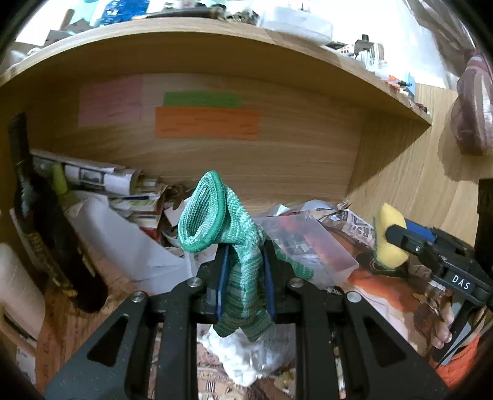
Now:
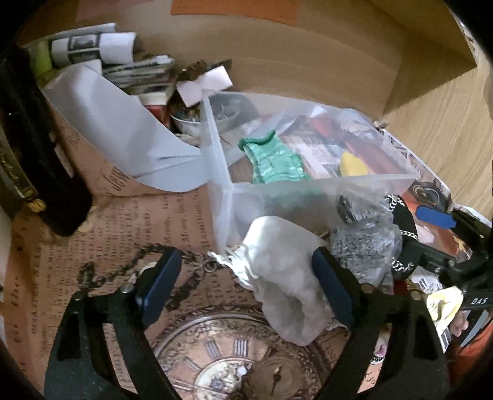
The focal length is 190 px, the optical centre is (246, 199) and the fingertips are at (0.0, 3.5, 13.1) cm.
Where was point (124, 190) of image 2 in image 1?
[132, 289]
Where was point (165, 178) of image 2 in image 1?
[160, 281]
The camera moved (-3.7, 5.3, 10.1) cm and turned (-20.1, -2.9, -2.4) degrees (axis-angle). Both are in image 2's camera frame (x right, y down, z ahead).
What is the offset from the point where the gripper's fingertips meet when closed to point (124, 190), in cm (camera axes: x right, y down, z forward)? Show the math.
In image 1: (132, 289)
Lens distortion: too large to triangulate
Estimated depth ≈ 15.6 cm
Right of the camera ≈ -11.9 cm
Down from the camera ≈ -0.9 cm
Offset = (right, down, depth) − fingertips = (-11.9, -0.9, 15.6) − (0.0, 3.5, 13.1) = (-11.9, -4.4, 2.5) cm
Is that point where the fingertips would close? no
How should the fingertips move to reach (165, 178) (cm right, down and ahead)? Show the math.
In image 1: (160, 281)
Lens distortion: too large to triangulate
Estimated depth ≈ 19.4 cm
Right of the camera ≈ -9.0 cm
Down from the camera ≈ -2.3 cm
Offset = (right, down, depth) − fingertips = (-9.0, -2.3, 19.4) − (0.0, 3.5, 13.1) = (-9.0, -5.8, 6.3) cm
Is that point where the fingertips would close? no
